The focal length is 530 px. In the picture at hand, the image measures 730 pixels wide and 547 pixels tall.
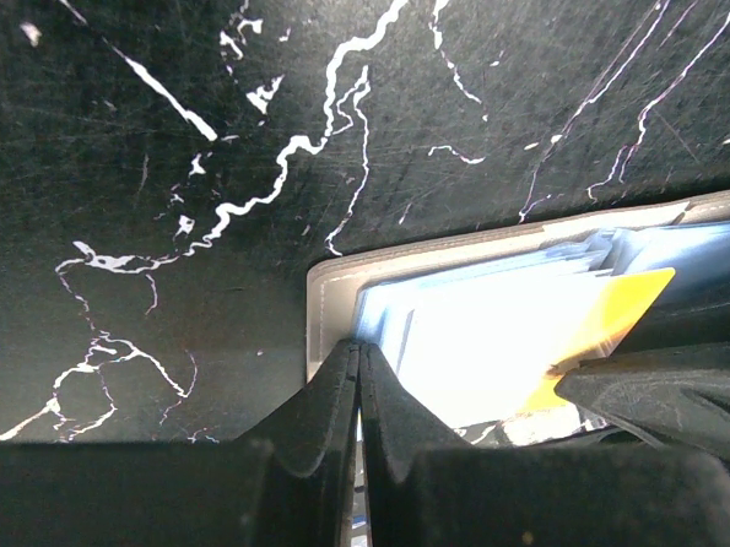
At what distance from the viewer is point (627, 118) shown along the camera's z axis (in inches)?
4.35

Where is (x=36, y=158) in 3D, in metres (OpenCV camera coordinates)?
(-0.047, -0.017, 0.076)

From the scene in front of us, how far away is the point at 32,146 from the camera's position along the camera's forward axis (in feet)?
0.244

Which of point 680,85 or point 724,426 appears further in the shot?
point 724,426

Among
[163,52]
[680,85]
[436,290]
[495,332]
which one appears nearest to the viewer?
[163,52]

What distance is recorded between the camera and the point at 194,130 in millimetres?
81

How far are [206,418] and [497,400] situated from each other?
101mm

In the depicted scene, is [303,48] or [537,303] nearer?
[303,48]

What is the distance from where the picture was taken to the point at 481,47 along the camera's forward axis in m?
0.085

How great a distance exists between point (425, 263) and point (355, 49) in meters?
0.058

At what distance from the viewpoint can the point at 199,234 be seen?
99 mm

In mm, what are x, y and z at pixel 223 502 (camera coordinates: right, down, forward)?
(-8, 14, 31)

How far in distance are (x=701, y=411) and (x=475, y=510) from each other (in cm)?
16.1

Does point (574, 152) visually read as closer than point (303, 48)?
No

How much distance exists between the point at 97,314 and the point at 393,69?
0.248 ft

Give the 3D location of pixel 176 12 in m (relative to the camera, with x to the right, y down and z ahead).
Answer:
(-0.024, -0.032, 0.066)

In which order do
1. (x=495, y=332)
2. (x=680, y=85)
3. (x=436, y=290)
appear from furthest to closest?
(x=495, y=332) > (x=436, y=290) > (x=680, y=85)

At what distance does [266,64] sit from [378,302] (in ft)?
0.223

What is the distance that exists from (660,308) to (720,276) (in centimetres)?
2.0

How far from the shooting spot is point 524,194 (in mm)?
120

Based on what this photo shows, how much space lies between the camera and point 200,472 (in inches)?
1.25

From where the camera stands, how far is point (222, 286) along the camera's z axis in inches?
4.45

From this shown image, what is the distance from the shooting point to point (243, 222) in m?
0.100
